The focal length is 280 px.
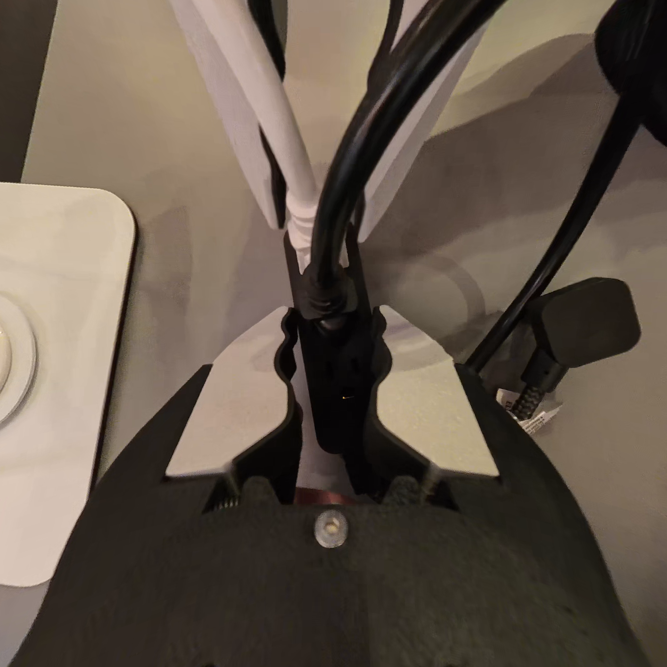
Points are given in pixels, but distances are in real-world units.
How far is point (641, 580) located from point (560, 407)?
0.309 feet

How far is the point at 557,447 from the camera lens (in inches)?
6.04

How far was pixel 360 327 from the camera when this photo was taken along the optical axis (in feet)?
0.432

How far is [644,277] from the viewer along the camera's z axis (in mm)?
162

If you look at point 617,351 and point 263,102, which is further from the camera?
point 617,351

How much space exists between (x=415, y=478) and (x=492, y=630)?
1.06 inches

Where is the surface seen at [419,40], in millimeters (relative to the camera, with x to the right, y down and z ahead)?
(15, -50, 48)

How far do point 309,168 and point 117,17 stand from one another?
242 millimetres

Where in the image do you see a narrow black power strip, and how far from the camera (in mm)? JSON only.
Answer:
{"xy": [335, 389], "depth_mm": 134}

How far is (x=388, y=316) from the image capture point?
0.115 meters

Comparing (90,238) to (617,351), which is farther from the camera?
(90,238)

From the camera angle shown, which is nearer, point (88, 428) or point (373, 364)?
point (373, 364)

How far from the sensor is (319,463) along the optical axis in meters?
0.156

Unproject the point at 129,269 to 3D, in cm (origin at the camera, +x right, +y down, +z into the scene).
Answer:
(-12.4, -3.9, 17.0)

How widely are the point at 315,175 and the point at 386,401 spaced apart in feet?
0.509

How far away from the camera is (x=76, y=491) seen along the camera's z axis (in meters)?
0.155

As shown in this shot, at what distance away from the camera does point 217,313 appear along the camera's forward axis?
0.168m

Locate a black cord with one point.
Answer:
(346, 202)

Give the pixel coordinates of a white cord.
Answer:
[285, 144]

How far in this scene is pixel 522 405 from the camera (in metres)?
0.137
